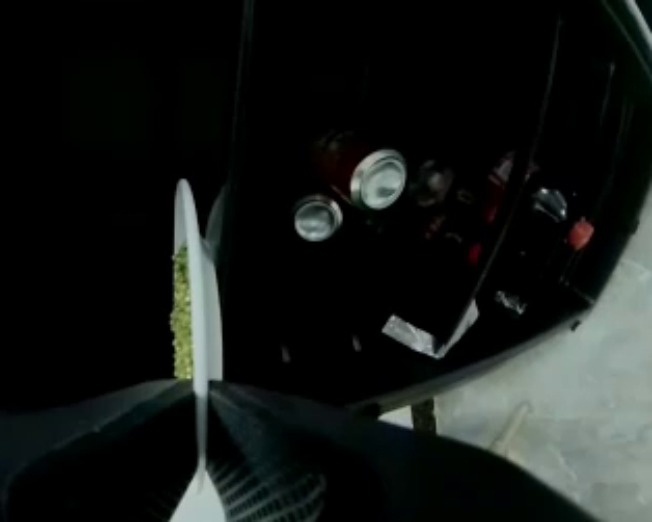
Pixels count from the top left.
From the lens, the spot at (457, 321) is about 0.297 meters away.
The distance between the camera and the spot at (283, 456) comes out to 0.072 meters.
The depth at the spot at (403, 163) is 0.293 meters.
